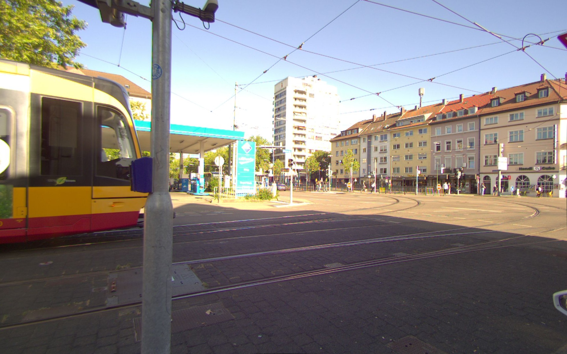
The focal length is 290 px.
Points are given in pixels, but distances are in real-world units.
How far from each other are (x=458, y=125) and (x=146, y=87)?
222 feet

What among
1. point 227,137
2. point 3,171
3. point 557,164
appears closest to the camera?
point 3,171

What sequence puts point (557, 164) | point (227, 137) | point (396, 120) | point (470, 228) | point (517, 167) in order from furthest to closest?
point (396, 120) > point (517, 167) > point (557, 164) > point (227, 137) > point (470, 228)

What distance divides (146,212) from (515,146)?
200 feet

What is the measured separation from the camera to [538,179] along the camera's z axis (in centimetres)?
4711

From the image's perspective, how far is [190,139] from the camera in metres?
26.2

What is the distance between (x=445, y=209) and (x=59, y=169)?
1472 cm

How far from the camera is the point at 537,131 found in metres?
47.5

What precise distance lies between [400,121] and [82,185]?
241 ft

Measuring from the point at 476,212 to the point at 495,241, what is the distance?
24.2ft

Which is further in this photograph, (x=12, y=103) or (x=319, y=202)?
(x=319, y=202)

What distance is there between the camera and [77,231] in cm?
551

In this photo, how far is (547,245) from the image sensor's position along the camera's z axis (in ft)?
21.4

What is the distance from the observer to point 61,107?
5275 millimetres

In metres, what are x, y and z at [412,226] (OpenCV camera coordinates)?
(3.80, 1.36, 8.71)

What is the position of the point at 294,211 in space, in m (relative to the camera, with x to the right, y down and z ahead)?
(0.40, 1.35, 12.71)

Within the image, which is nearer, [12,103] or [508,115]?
[12,103]

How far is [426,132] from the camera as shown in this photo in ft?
210

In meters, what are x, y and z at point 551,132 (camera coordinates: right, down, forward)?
(41.21, -7.03, 45.10)

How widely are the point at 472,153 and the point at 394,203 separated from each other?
159 feet

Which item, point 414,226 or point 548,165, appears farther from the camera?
point 548,165

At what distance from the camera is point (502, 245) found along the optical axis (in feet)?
21.0

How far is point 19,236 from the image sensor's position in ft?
16.7
